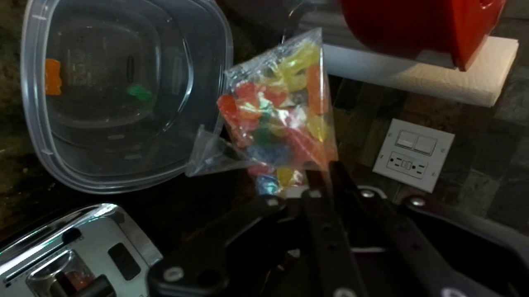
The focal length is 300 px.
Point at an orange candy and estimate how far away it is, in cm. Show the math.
Position in the image: (53, 77)
Edge pixels: (53, 59), (53, 95)
Apparent size = 95 - 59 = 36 px
Physical size ≈ 2.9 cm
Distance = focal length * physical size / apparent size = 300 * 2.9 / 36 = 24.2 cm
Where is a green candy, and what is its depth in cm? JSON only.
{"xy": [139, 93], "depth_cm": 31.1}
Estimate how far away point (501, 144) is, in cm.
51.1
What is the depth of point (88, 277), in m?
0.23
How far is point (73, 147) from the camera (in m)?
0.24
